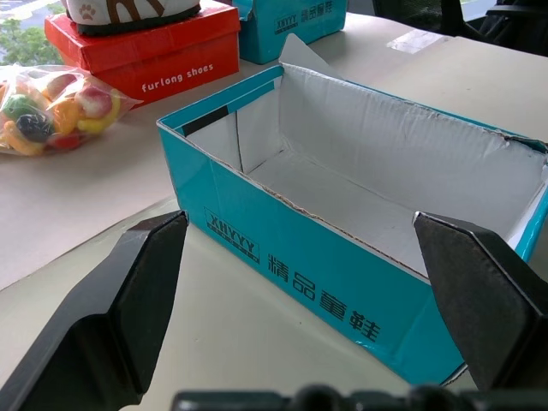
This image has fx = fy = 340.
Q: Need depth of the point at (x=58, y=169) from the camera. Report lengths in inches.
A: The point at (x=58, y=169) sits about 12.9in away.
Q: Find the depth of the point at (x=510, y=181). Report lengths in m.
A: 0.217m.
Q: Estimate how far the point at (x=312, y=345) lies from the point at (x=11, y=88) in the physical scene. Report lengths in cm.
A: I get 36.1cm.
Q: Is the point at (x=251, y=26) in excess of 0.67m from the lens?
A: no
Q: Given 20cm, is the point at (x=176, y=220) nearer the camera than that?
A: yes
